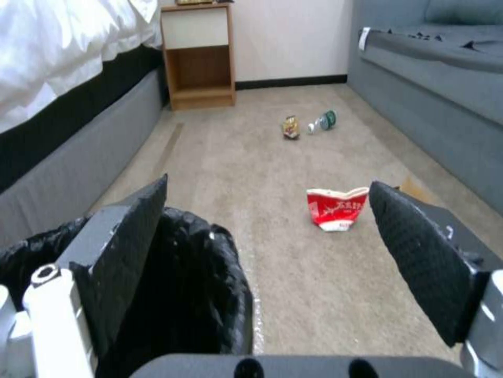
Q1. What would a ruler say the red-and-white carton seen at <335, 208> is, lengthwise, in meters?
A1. around 0.147m

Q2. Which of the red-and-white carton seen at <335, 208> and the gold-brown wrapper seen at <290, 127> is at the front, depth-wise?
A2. the red-and-white carton

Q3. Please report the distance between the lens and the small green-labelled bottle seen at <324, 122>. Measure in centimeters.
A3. around 121.7cm

